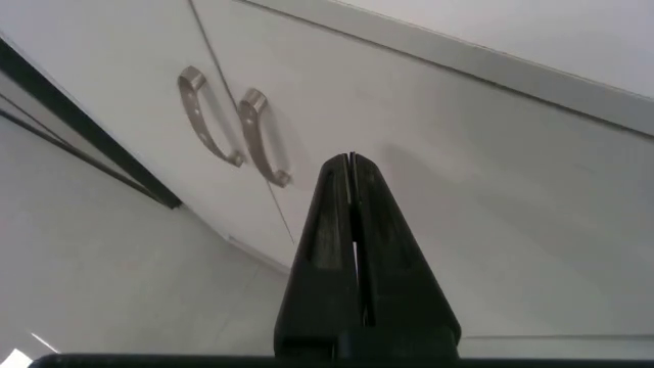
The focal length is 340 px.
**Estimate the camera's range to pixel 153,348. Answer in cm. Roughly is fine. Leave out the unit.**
83

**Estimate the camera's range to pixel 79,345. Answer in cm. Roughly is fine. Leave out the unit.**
85

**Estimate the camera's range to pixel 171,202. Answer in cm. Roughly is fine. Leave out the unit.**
95

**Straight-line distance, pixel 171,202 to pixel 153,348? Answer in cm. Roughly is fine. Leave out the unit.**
38

